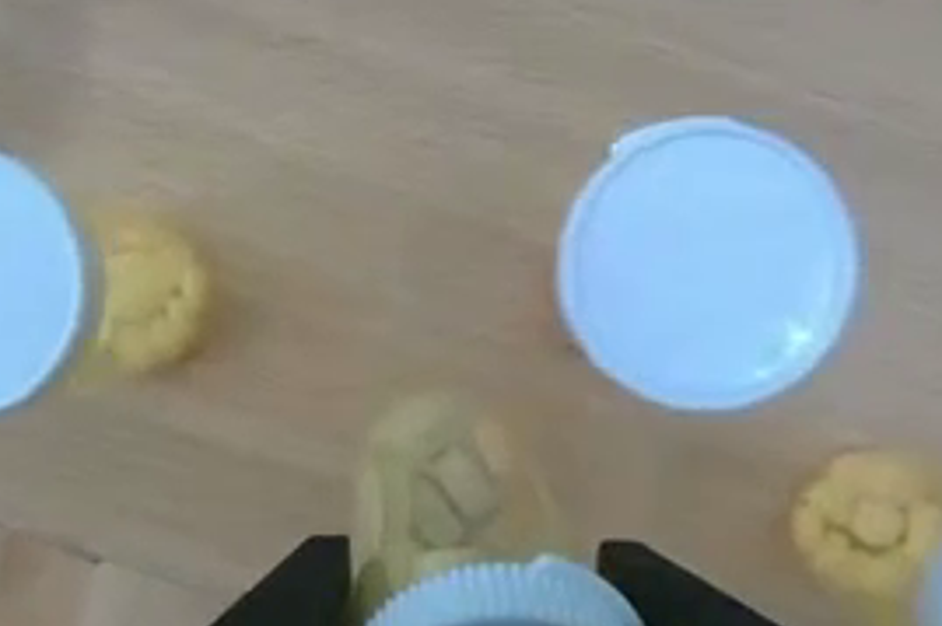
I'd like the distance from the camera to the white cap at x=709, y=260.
It's roughly 10.1 cm from the lens.
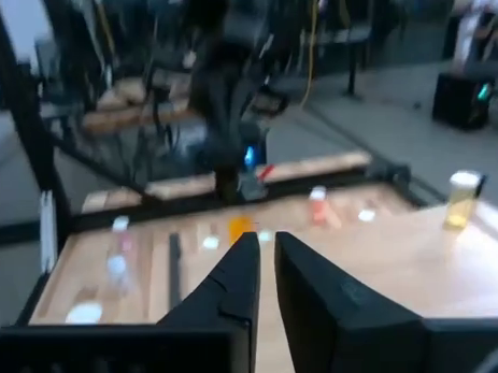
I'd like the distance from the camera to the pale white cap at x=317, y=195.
It's roughly 78.3 cm from the lens.
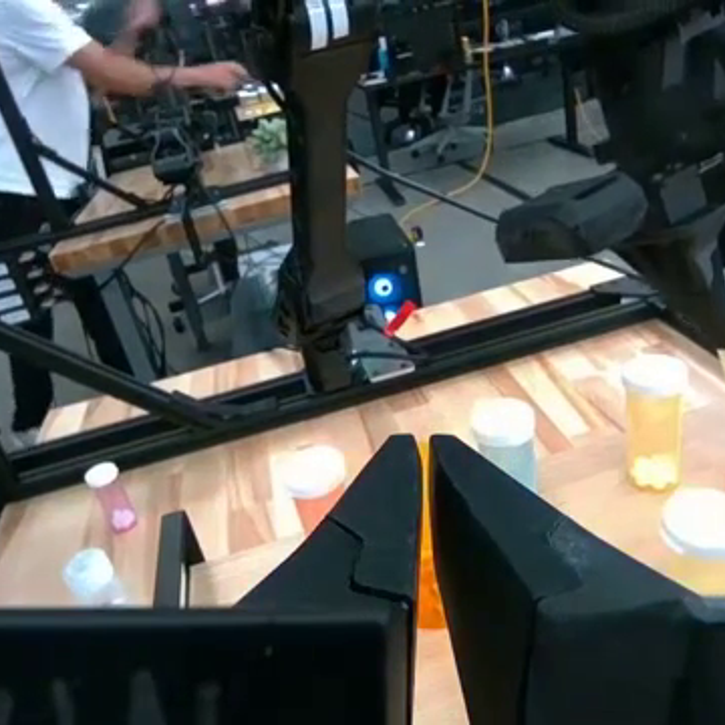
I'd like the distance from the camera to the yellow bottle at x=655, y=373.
It's roughly 28.3 cm from the lens.
